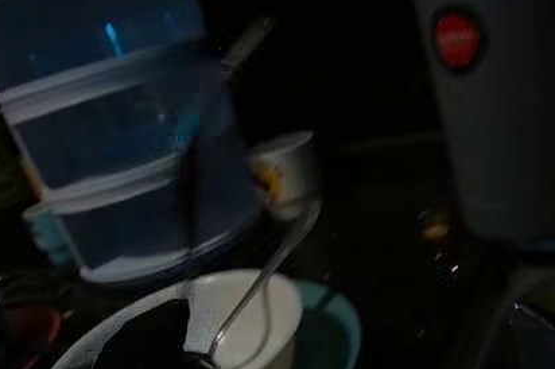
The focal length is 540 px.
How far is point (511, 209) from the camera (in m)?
0.408
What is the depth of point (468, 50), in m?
0.366
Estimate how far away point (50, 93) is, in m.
0.508
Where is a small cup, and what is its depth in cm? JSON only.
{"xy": [284, 163], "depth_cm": 59.4}
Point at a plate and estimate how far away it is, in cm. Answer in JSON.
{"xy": [329, 331], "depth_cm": 34.6}
